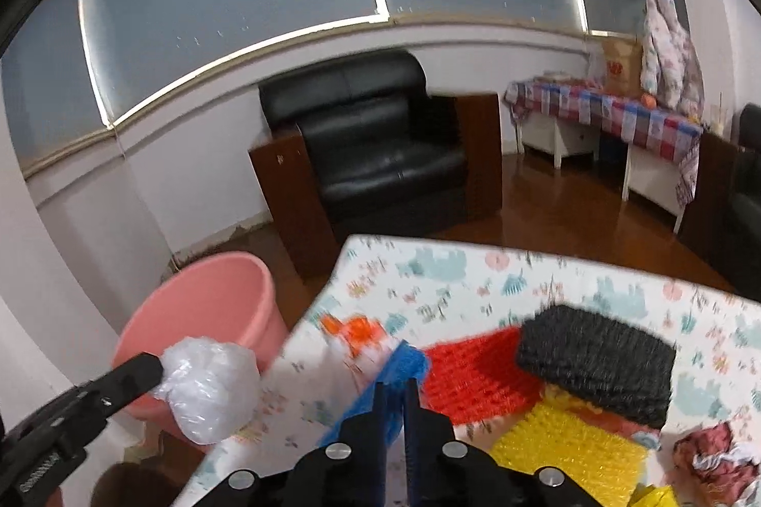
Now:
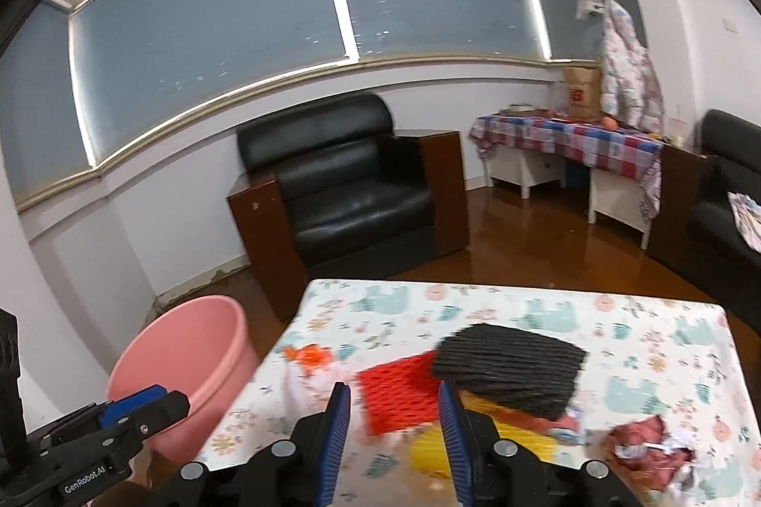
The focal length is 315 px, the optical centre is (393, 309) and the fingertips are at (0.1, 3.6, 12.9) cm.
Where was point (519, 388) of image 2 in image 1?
[613, 386]
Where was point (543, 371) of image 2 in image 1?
[637, 368]
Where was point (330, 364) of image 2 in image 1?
[380, 341]
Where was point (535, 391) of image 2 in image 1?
[629, 390]
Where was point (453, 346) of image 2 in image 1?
[537, 332]
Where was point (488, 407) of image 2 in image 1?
[574, 406]
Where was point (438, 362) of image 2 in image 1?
[524, 350]
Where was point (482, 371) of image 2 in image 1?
[572, 364]
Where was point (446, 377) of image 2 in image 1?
[533, 369]
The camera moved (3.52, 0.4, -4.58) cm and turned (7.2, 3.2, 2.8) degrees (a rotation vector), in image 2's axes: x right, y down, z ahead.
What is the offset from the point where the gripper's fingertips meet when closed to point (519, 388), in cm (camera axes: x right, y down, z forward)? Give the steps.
In image 1: (613, 386)
Lens distortion: too large to triangulate
Depth by eye ≈ 16.6 cm
Right of the camera ≈ 7.2 cm
Down from the camera ≈ 4.6 cm
From the fingertips = (right, down, depth) - fingertips = (7.2, 4.6, 16.6) - (0.1, 3.6, 12.9) = (7.1, 1.0, 3.7) cm
Between the fingers? no
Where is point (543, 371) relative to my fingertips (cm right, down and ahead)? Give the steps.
In image 1: (637, 368)
Lens distortion: too large to triangulate
Depth by eye ≈ 17.5 cm
Right of the camera ≈ 9.2 cm
Down from the camera ≈ 3.8 cm
From the fingertips = (right, down, depth) - fingertips = (9.2, 3.8, 17.5) - (0.1, 3.6, 12.9) = (9.1, 0.2, 4.6) cm
Between the fingers? no
